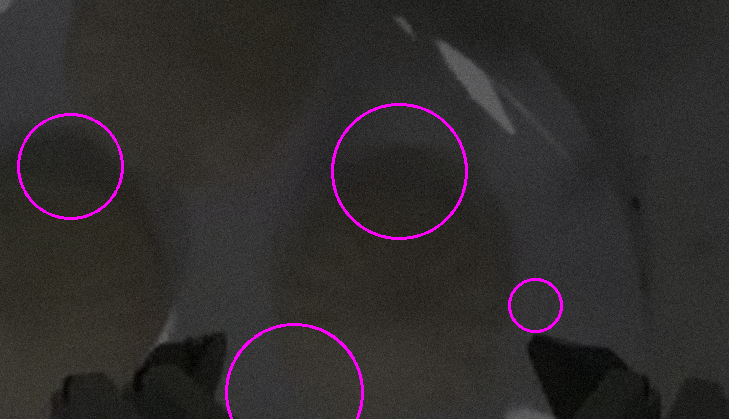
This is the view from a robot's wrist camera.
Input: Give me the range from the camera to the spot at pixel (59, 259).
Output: 268 mm
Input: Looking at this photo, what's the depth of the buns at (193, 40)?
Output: 260 mm
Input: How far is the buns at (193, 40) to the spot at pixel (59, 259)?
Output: 87 mm
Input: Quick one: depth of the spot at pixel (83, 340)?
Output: 271 mm
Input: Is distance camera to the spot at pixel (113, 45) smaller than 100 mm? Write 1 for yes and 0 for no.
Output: 0
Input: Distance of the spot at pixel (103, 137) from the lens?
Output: 266 mm
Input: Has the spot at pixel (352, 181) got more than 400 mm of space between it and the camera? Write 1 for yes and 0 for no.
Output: 0
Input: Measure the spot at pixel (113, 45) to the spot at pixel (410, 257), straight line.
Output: 124 mm
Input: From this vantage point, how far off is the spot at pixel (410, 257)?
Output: 284 mm
